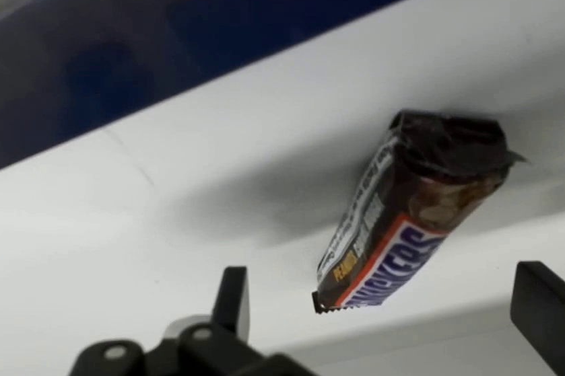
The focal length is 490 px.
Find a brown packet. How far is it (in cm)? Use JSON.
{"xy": [412, 212], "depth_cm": 13.6}
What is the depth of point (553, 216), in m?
0.202
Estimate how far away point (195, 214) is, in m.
0.164
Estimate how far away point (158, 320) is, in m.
0.260
